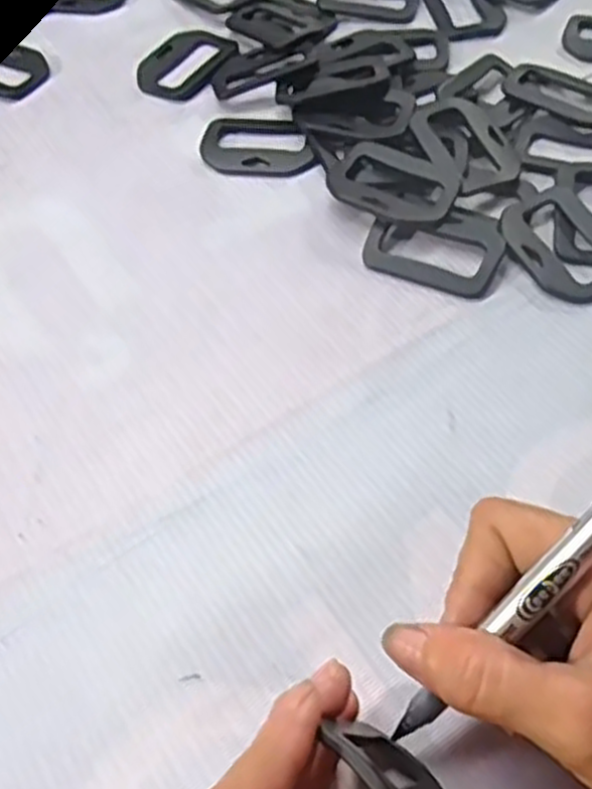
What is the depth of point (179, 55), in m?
0.465
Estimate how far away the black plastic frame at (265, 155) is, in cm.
41.9
